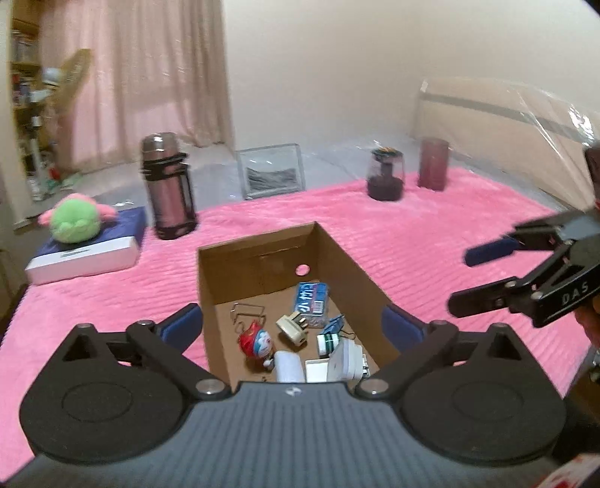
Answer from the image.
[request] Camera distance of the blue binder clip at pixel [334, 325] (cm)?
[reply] approximately 41.7 centimeters
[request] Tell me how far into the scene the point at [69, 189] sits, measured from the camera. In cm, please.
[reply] approximately 145.9 centimeters
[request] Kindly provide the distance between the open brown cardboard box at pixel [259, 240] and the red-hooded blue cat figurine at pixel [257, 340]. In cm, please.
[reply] approximately 17.0 centimeters
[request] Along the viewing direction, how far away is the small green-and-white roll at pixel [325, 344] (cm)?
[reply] approximately 37.8 centimeters
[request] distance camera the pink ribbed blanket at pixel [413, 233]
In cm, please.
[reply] approximately 65.8 centimeters
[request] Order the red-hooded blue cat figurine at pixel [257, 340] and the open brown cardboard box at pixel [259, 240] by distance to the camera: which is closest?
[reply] the red-hooded blue cat figurine
